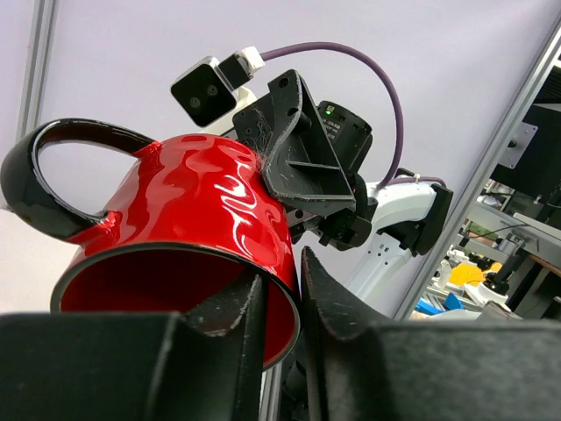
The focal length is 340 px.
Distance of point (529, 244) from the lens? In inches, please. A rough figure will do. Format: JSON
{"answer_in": 40}

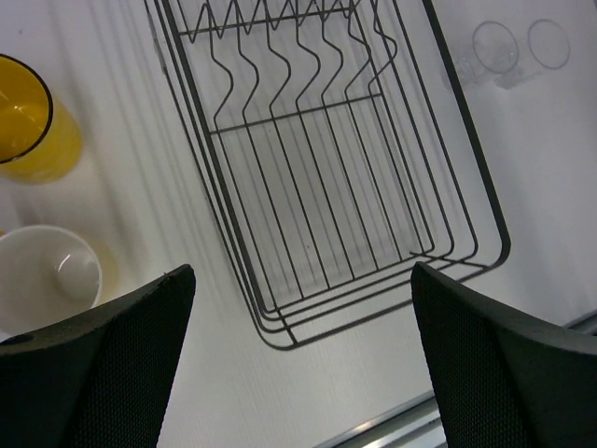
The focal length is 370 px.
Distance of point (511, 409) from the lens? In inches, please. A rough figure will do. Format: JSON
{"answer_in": 3}

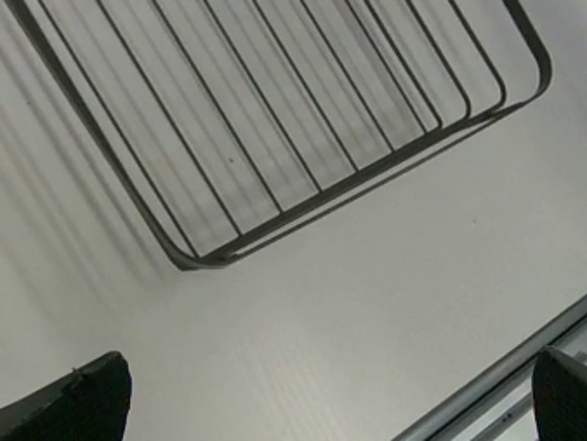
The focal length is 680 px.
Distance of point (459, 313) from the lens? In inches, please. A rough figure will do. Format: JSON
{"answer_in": 18}

